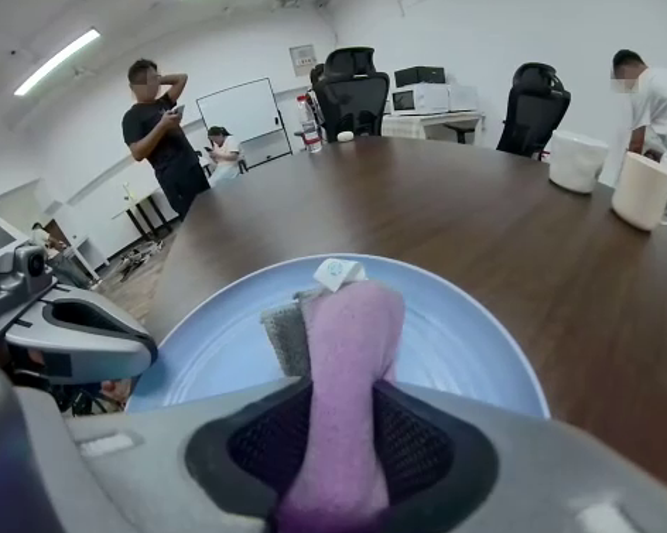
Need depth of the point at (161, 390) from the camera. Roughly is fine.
13cm
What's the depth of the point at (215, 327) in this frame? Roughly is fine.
17cm
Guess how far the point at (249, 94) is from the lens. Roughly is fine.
296cm
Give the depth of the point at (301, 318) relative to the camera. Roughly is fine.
13cm
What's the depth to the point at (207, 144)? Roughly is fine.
320cm
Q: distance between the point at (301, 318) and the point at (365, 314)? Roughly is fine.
4cm
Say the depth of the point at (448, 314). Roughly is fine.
13cm
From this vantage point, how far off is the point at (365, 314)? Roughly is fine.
11cm
